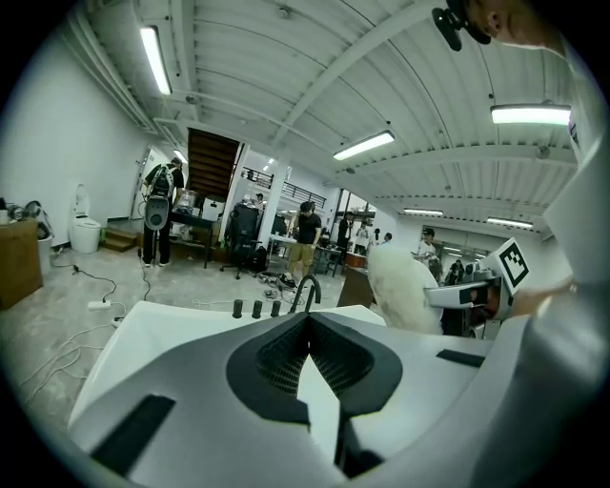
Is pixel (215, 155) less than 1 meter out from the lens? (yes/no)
No

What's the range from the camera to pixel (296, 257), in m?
Around 2.68 meters.

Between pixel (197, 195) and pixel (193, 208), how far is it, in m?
Approximately 0.62 meters.

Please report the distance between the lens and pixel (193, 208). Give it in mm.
Close to 2590 millimeters.

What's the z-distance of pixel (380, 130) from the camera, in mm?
Depth: 1685 millimeters.

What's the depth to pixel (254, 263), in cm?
Estimated at 271 centimeters.

